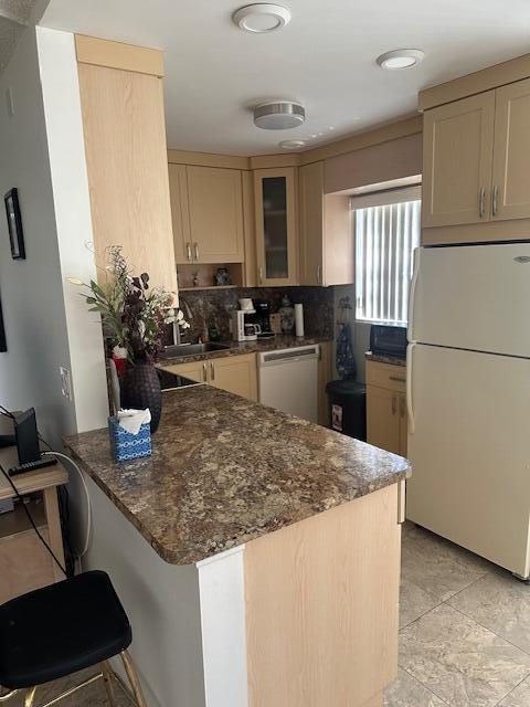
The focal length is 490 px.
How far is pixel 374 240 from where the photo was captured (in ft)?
12.3

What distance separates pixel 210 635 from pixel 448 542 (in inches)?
77.1

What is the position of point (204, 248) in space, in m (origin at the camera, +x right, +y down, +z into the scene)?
(-0.46, -0.81, 3.76)

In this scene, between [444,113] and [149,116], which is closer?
[149,116]

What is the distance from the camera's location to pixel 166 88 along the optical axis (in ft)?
7.56

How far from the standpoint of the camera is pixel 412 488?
279 centimetres

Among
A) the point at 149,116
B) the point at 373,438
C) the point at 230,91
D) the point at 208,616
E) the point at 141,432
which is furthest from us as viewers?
the point at 373,438

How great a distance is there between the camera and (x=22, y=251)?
2.12 m

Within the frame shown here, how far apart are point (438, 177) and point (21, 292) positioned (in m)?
2.12

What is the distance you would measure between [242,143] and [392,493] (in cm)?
271

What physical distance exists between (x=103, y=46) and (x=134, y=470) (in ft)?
4.85

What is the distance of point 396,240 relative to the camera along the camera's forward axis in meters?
3.57

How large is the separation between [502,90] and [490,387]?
1.32 metres

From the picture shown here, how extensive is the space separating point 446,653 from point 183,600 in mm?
1307

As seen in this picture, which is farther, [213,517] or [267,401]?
[267,401]

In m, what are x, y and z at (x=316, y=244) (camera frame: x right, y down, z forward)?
(0.40, -0.85, 3.82)

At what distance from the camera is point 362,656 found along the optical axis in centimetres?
154

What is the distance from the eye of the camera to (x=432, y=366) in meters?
2.58

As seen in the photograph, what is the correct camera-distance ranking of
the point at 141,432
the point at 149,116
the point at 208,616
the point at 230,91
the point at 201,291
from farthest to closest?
the point at 201,291, the point at 230,91, the point at 149,116, the point at 141,432, the point at 208,616

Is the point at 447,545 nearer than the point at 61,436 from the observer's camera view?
No

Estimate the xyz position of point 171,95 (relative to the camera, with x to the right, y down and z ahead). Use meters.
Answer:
(-0.45, -1.26, 2.39)

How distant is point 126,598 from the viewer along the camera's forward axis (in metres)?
1.71

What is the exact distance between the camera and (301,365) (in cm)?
398
